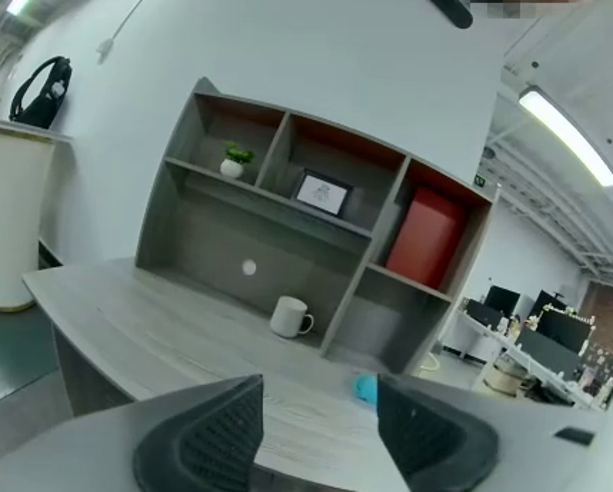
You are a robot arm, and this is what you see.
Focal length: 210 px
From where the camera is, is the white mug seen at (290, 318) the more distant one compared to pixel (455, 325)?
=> No
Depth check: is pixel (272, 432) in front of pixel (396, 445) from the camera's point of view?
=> No
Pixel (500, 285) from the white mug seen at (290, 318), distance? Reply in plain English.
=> Roughly 4070 mm.
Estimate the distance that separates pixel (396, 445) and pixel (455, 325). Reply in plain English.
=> Estimated: 4007 mm.
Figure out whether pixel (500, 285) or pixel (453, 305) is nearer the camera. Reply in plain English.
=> Pixel (453, 305), by the look of it.
